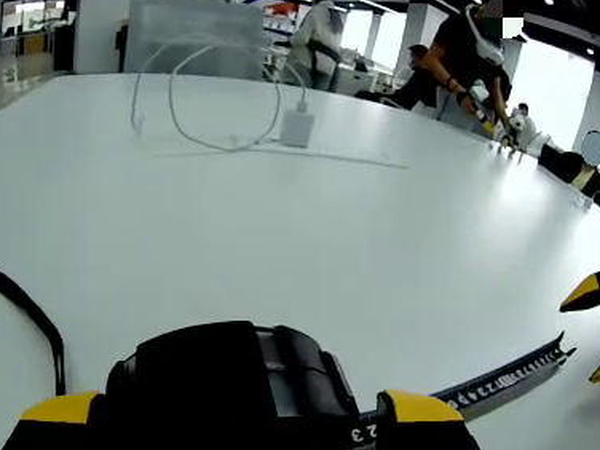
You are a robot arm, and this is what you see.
pixel (23, 363) camera depth = 13 cm
which farther pixel (211, 152) or pixel (492, 217) = Pixel (492, 217)
pixel (388, 189) or pixel (393, 248) in front = Pixel (393, 248)
Euclidean pixel (211, 152)–pixel (407, 401) = 39 cm
pixel (393, 248) / pixel (23, 363) distance = 32 cm
camera-to-pixel (117, 246) distance = 23 cm
